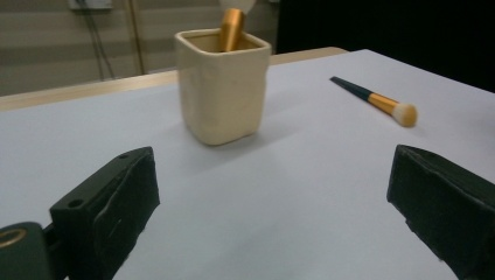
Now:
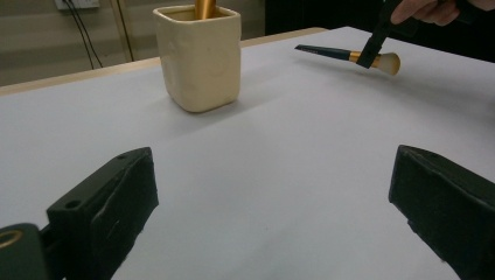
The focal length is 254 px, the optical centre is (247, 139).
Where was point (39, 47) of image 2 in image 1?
[48, 44]
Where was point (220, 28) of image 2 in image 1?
[248, 61]
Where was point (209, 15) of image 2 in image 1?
[235, 43]
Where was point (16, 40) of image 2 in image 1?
[26, 36]
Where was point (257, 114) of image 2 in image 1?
[278, 151]
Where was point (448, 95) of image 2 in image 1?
[479, 139]
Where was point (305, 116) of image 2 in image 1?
[329, 156]
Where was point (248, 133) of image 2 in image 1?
[269, 175]
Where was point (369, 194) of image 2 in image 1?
[407, 264]
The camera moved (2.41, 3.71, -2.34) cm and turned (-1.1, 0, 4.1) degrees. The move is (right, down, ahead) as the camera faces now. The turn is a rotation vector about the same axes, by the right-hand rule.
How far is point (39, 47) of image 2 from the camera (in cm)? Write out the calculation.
In image 1: (48, 44)
Lens distortion: small
Corrected for the turn = (48, 44) rotated by (1.1, 0, -4.1) degrees = (40, 53)
Shift in y = 53 − 47 = 6 px, too small to triangulate
Depth by eye ≈ 112.8 cm
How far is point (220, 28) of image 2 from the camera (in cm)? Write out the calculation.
In image 1: (248, 61)
Lens distortion: small
Corrected for the turn = (248, 61) rotated by (1.1, 0, -4.1) degrees = (242, 56)
Shift in y = 56 − 28 = 28 px
Pixels from centre = 56 − 139 = -83 px
Depth = (focal length × move down − pixels from centre × move ahead) ÷ shift = (254 × 3.71 − (-83) × (-2.34)) ÷ 28 = (942.34 − 194.22) ÷ 28 = 748.12 ÷ 28 = 26.7 cm
